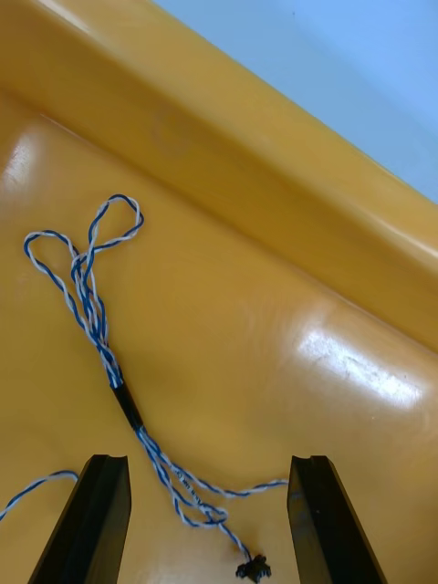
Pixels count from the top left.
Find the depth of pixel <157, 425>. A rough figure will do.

About 15 cm.

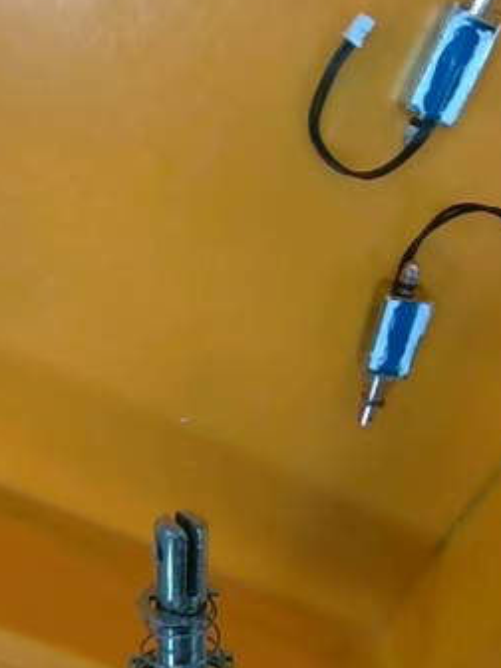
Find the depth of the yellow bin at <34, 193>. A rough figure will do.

About 25 cm.

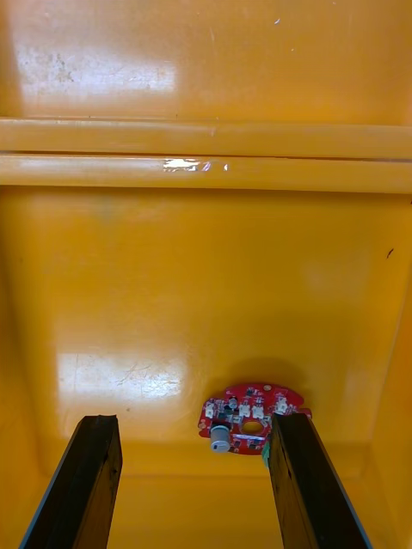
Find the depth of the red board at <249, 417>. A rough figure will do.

About 28 cm.

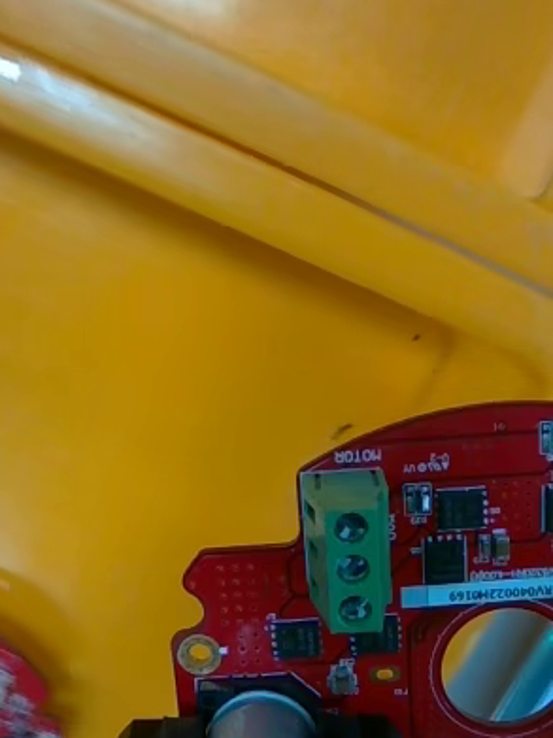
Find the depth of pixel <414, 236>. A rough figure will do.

About 16 cm.

